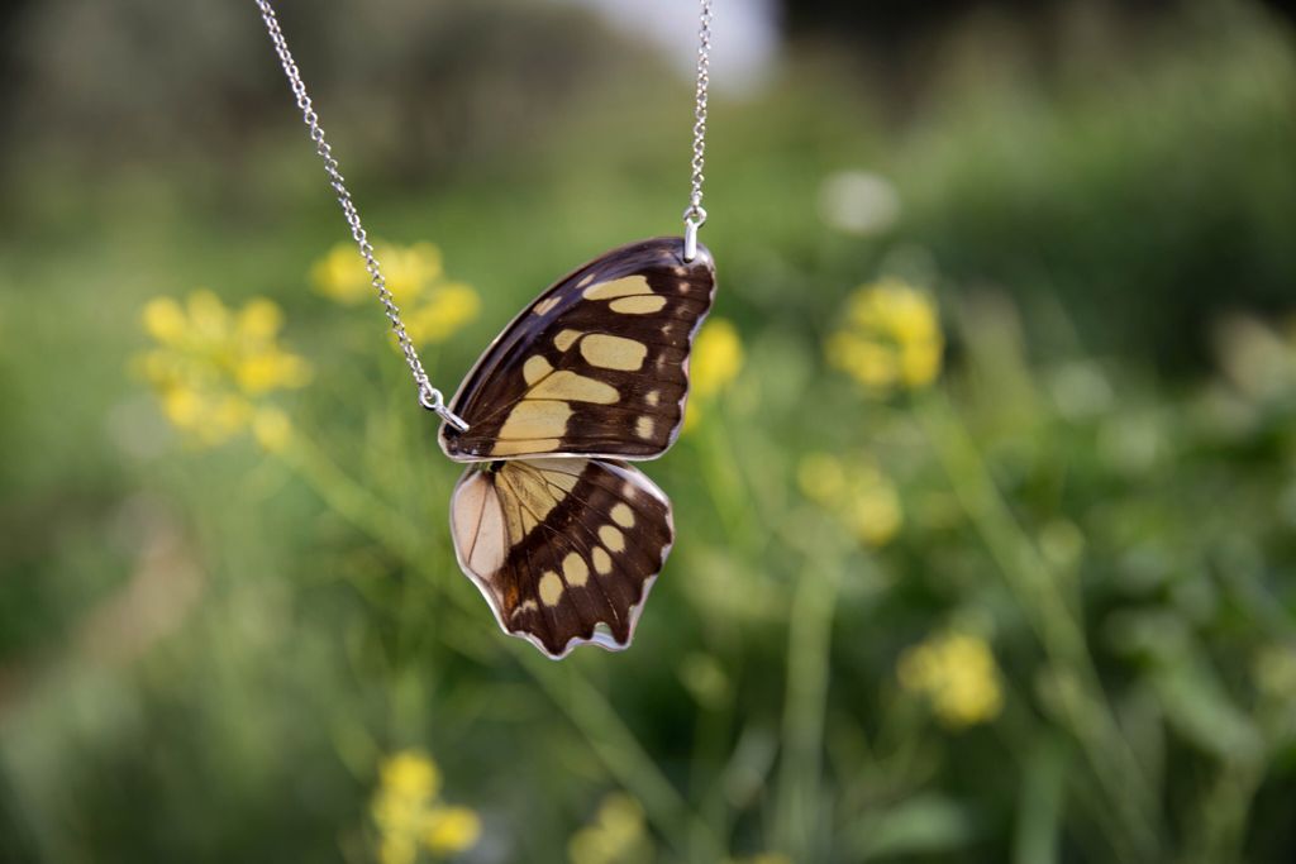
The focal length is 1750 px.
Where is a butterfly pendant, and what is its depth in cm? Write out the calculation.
Position in the image: (576, 447)
Edge pixels: (525, 638), (630, 246)
Size in pixels = sqrt((630 - 525)^2 + (638 - 246)^2) = 406 px
True size: about 6.1 cm
Distance = focal length * true size / size in pixels = 1750 * 6.1 / 406 = 26.3 cm
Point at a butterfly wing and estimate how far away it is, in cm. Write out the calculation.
Position in the image: (591, 362)
Edge pixels: (462, 461), (713, 268)
Size in pixels = sqrt((713 - 462)^2 + (461 - 268)^2) = 317 px
True size: about 4.7 cm
Distance = focal length * true size / size in pixels = 1750 * 4.7 / 317 = 25.9 cm
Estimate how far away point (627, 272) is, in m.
0.257
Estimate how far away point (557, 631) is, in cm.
26.7
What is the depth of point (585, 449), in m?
0.261
